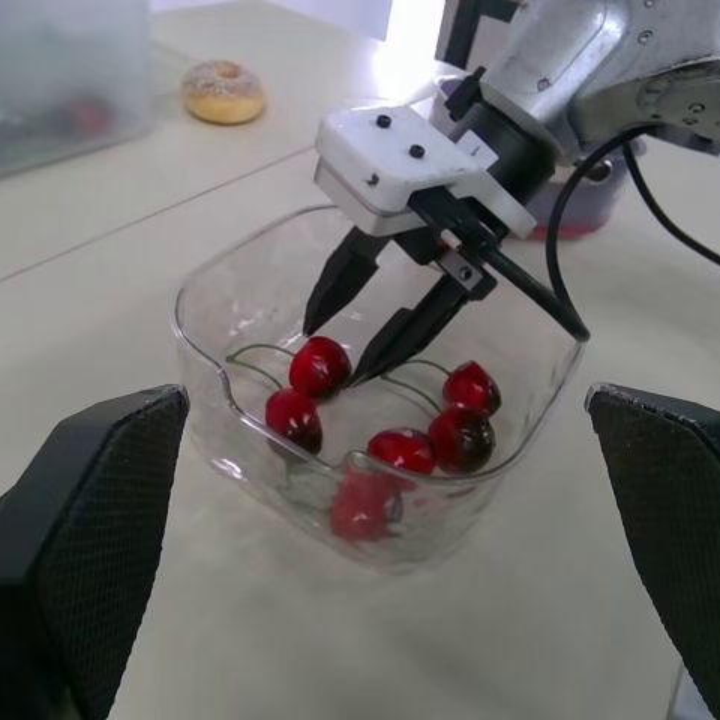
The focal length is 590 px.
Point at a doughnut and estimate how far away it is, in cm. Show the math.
Location: (222, 93)
Edge pixels: (182, 92), (263, 92)
Size in pixels = 263 - 182 = 81 px
True size ≈ 7.4 cm
Distance = focal length * true size / size in pixels = 590 * 7.4 / 81 = 53.9 cm
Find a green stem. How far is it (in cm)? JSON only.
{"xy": [386, 378], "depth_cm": 30.1}
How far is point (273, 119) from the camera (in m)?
0.57
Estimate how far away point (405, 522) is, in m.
0.24
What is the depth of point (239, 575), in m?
0.23
